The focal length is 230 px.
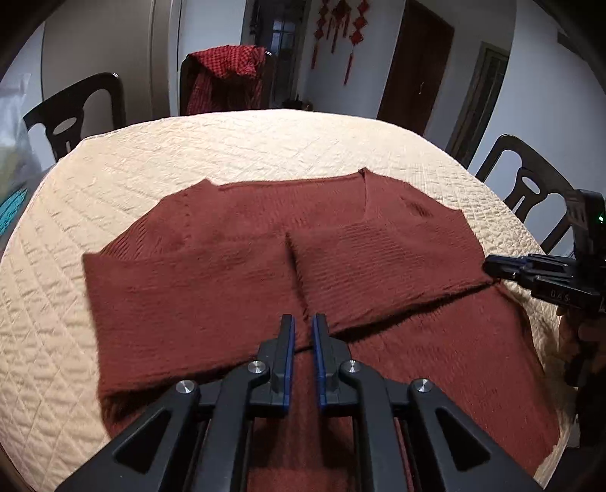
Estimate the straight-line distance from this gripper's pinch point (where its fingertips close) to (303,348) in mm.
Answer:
17

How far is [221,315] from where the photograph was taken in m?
0.126

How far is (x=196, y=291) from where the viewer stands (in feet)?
0.434

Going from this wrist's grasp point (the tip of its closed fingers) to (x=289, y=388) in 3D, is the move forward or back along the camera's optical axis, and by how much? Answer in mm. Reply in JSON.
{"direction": "back", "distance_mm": 59}

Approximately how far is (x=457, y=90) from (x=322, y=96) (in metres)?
1.737

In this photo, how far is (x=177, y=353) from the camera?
10.4 cm

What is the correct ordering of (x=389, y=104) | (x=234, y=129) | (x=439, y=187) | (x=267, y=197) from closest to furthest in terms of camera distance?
1. (x=267, y=197)
2. (x=439, y=187)
3. (x=234, y=129)
4. (x=389, y=104)

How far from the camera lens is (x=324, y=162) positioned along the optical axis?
11.17 inches

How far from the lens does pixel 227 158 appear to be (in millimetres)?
266

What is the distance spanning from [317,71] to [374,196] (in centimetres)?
323.1

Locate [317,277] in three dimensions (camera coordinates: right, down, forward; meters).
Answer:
(0.011, 0.012, 0.148)

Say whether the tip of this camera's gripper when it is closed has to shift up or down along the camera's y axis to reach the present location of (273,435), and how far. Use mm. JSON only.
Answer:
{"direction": "down", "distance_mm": 54}

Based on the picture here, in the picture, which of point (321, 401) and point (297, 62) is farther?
point (297, 62)

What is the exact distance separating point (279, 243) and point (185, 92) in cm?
96.3

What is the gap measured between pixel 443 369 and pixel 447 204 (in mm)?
240

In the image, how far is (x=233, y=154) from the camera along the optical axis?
0.274 meters

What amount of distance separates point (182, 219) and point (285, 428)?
16.5 cm

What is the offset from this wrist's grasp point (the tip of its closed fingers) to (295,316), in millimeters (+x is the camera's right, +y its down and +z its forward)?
(-3, -1, 4)

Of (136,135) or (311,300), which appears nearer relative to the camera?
(311,300)

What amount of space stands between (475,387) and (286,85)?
3.929m

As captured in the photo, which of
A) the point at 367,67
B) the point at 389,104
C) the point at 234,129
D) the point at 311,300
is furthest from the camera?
the point at 389,104

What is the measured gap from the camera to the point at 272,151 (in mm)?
289

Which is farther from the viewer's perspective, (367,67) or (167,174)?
(367,67)

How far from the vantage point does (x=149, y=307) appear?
116mm

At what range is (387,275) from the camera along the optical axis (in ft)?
0.509

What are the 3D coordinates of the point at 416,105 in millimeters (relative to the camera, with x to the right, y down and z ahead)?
(1443, -1906, 2178)

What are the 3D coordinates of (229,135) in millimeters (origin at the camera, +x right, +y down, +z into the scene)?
(-111, -194, 319)
